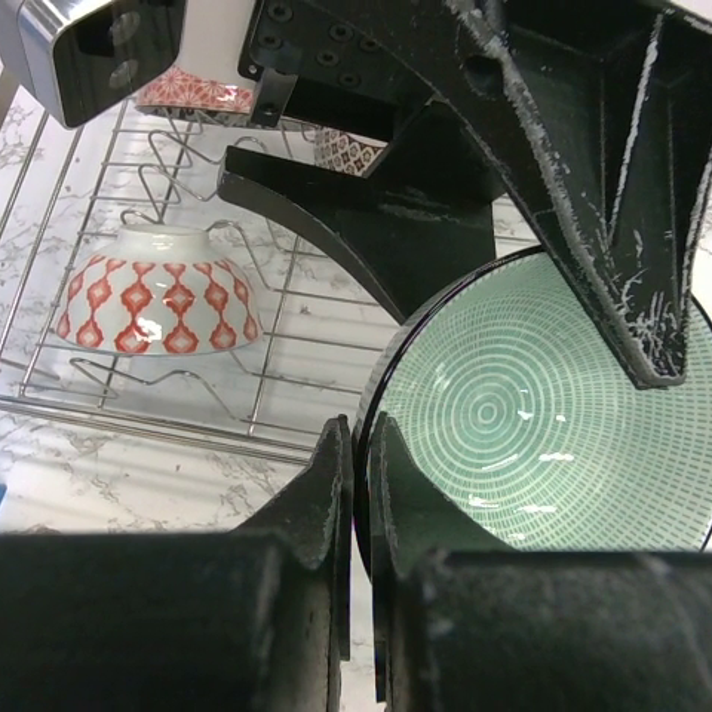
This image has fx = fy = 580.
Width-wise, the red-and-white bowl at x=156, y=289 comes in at 97 millimeters.
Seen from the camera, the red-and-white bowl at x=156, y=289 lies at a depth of 295 millimeters.
